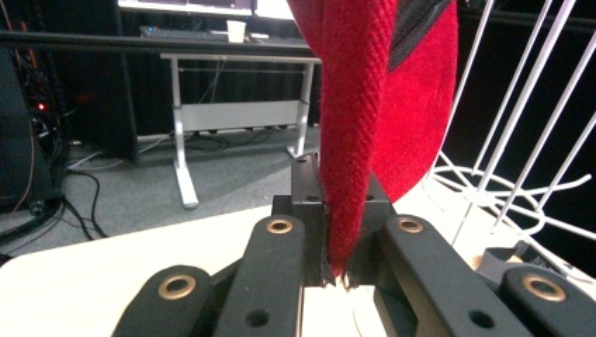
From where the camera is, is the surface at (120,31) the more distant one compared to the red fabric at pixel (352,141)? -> yes
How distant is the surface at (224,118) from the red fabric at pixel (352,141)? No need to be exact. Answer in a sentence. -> The real-world distance between the red fabric at pixel (352,141) and the surface at (224,118) is approximately 1.7 meters.
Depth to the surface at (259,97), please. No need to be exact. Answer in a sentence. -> By my estimate, the surface at (259,97) is 2.0 meters from the camera.
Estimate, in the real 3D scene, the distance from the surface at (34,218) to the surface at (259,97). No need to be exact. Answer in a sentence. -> Taking depth into account, the surface at (34,218) and the surface at (259,97) are 1.3 meters apart.
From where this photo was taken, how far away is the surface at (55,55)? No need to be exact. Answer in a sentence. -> The z-distance from the camera to the surface at (55,55) is 1.5 meters.
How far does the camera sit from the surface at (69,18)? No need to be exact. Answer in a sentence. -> The scene depth at the surface at (69,18) is 1.3 meters.
